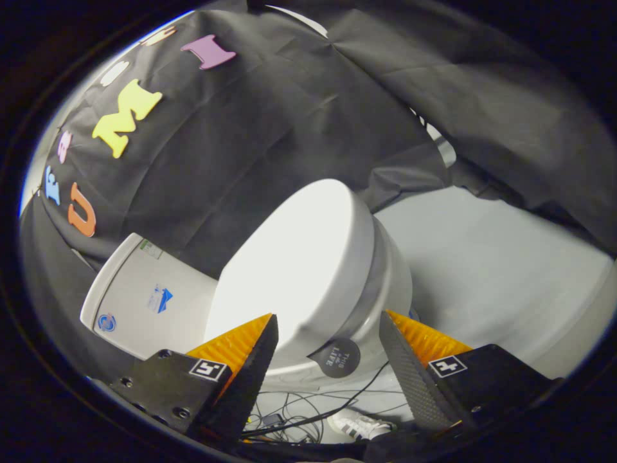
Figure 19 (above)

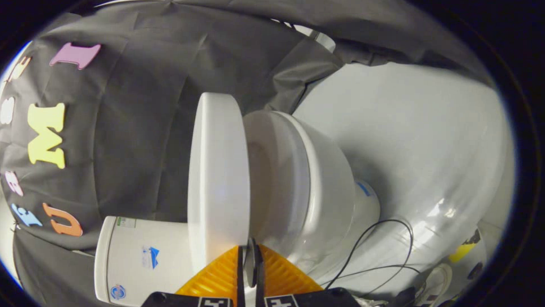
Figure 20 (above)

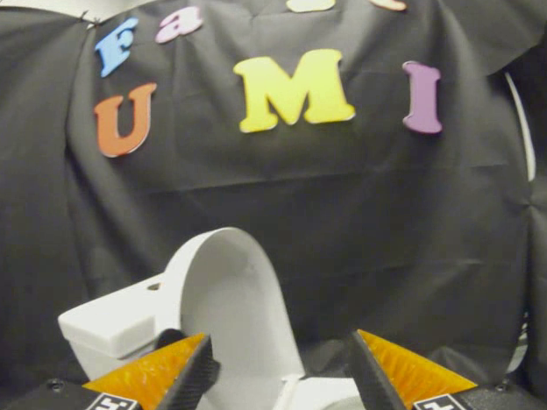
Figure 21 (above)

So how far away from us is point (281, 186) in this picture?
98.4 centimetres
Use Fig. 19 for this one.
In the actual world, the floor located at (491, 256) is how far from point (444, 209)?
33.0 centimetres
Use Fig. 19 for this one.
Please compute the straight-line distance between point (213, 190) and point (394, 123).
89.1 centimetres
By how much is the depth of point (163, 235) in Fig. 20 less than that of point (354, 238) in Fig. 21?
54.2 centimetres
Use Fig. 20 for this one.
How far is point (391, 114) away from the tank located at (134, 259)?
89.2 centimetres
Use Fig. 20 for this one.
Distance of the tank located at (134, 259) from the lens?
29.5 centimetres
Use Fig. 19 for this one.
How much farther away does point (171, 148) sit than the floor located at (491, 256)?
31.7 centimetres
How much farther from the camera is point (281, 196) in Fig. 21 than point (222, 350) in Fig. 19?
89.8 centimetres
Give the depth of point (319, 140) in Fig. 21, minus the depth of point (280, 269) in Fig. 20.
84.5 centimetres
